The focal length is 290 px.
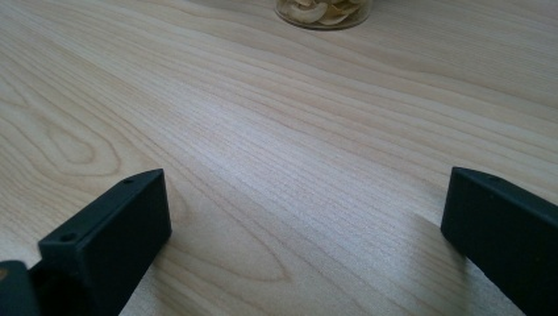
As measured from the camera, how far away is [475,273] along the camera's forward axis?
0.104 m

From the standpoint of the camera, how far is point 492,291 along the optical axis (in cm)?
10.0
